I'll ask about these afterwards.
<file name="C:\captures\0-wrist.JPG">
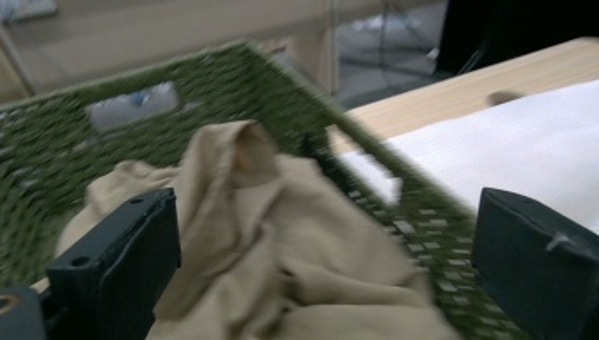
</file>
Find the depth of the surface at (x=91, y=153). 0.347 m
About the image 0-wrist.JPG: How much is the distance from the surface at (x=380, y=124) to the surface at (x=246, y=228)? 0.272 m
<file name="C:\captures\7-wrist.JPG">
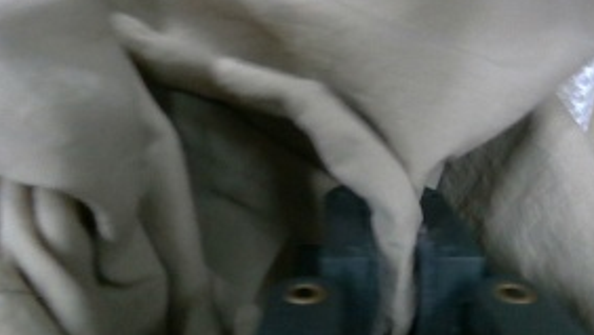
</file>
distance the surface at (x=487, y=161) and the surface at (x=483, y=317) 0.040 m
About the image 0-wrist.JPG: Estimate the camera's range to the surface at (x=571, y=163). 0.358 m
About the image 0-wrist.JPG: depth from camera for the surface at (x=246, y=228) 0.199 m
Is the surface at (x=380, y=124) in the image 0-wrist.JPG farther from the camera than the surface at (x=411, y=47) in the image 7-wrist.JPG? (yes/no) yes
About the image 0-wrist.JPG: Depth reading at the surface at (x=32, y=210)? 0.329 m
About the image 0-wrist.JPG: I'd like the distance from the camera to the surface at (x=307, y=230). 0.214 m
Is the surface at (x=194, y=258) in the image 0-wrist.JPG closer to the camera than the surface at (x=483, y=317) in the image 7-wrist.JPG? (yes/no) no
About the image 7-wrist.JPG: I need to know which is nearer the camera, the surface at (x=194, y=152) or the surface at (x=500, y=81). the surface at (x=500, y=81)
